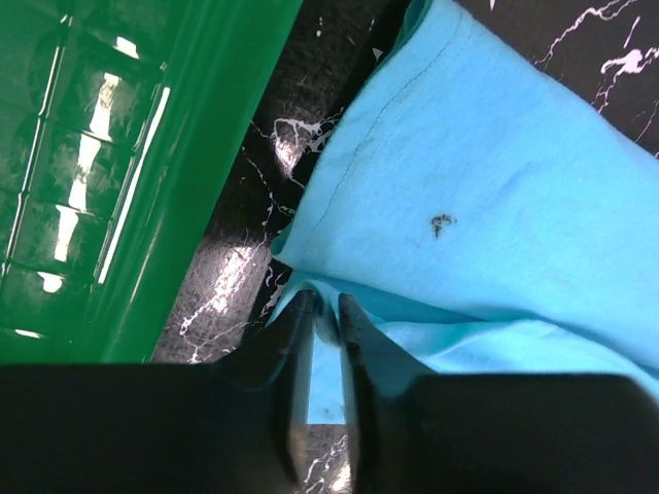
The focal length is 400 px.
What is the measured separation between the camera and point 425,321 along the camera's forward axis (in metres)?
0.20

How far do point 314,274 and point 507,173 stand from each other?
9.6 cm

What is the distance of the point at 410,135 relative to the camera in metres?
0.15

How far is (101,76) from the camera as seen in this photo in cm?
12.1

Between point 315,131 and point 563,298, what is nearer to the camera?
point 315,131

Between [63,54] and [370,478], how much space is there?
0.449 ft

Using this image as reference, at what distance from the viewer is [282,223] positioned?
16.3cm

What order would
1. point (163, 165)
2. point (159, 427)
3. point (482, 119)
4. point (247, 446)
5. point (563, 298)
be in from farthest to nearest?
point (563, 298) > point (482, 119) > point (163, 165) > point (247, 446) > point (159, 427)

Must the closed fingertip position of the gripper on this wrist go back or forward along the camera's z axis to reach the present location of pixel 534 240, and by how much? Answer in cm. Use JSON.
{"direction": "forward", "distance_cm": 5.1}

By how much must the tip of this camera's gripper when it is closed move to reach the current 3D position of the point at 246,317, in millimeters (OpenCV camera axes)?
(-36, 10, 30)

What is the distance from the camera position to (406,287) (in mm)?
191

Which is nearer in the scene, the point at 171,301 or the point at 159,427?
the point at 159,427

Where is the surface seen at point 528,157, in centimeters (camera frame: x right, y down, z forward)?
(8.7, -4.1, 17.5)

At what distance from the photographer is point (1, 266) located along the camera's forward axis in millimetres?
139

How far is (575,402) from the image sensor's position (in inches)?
1.27

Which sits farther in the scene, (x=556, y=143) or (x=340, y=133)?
(x=556, y=143)

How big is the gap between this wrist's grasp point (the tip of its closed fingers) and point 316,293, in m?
0.02

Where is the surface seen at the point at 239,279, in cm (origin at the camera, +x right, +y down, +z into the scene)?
(-3.9, 1.2, 16.9)

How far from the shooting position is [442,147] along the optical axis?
0.16 meters

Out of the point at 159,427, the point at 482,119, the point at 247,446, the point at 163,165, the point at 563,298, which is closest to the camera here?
the point at 159,427

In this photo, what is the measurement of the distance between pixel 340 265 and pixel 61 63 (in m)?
0.12

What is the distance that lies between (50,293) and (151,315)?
0.04 m

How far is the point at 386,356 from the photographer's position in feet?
0.28

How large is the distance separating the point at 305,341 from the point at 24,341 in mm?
120

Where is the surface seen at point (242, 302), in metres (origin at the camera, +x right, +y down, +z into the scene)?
(-0.038, 0.022, 0.174)

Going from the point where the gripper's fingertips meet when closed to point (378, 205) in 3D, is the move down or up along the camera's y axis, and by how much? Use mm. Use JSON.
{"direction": "up", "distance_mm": 38}

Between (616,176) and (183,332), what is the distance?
8.56 inches
